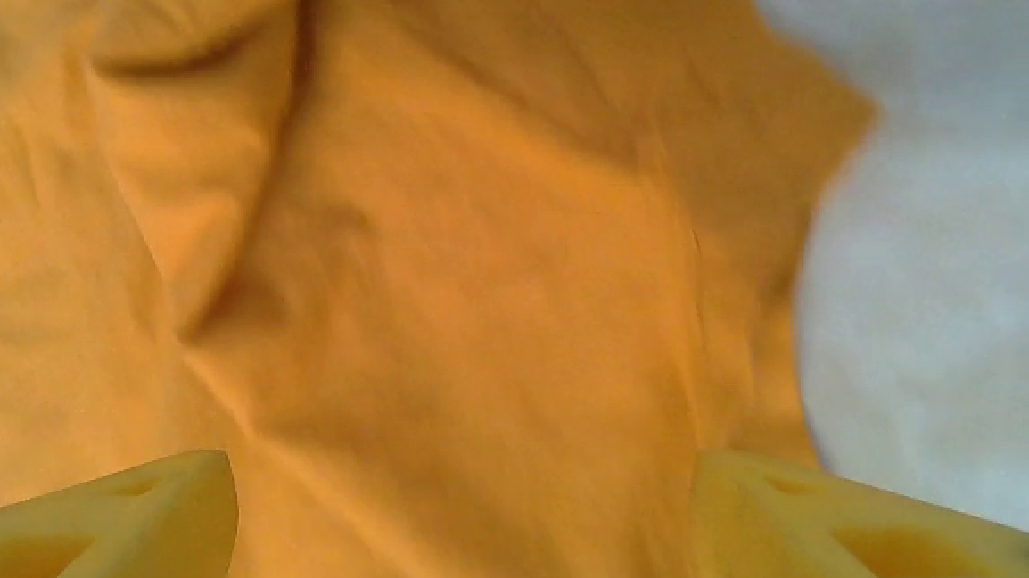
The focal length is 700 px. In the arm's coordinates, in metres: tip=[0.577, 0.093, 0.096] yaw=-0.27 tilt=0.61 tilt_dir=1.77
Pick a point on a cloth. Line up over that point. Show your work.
Cloth: at (334, 148)
Going straight down, the gripper lands at: (559, 394)
Gap right in the picture ≈ -0.058 m
Gap up in the picture ≈ 0.063 m
Picture right, in the arm's axes = (cos(yaw), sin(yaw)) = (cos(-0.27), sin(-0.27)) = (0.964, -0.267)
Picture up, in the arm's axes = (-sin(yaw), cos(yaw)) = (0.267, 0.964)
Move = gap right × picture right + gap up × picture up = -0.058 × (0.964, -0.267) + 0.063 × (0.267, 0.964) = (-0.039, 0.076) m
Target = tip + move = (0.577, 0.093) + (-0.039, 0.076) = (0.538, 0.169) m
Length of the move = √((-0.039)² + 0.076²) = 0.085 m
Lined up to begin with (within 0.02 m)? 0.085 ≥ 0.02, so no
